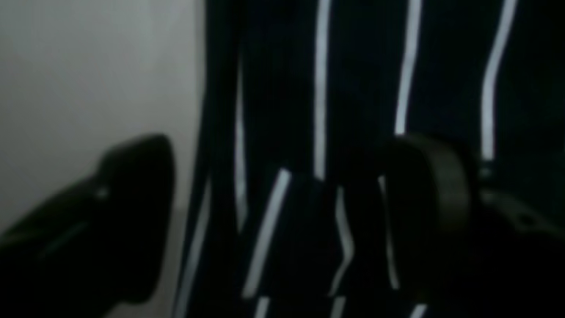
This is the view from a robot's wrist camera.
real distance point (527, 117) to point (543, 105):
0.7 centimetres
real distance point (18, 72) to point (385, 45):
13.1 centimetres
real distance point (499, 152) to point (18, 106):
17.4 centimetres
